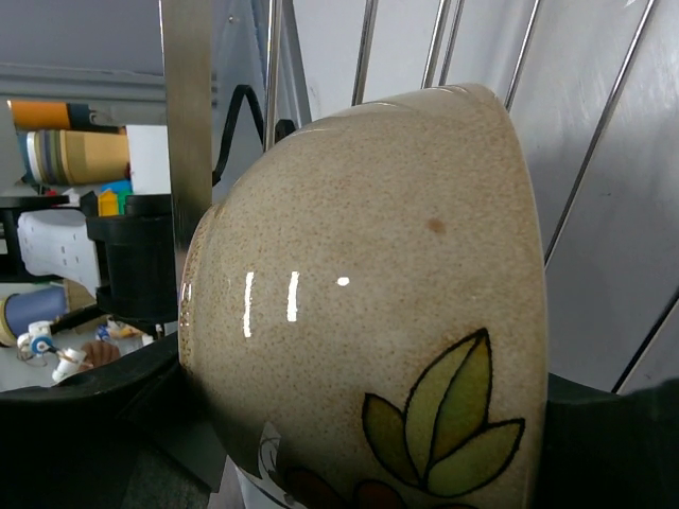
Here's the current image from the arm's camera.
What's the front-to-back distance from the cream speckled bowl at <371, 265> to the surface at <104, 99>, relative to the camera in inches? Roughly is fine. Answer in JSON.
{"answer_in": 19}

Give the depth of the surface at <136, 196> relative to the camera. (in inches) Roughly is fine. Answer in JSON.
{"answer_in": 11}

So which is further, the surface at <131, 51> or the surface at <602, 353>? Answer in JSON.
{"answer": "surface at <131, 51>"}

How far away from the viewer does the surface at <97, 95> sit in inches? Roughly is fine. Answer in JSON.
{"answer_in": 21}

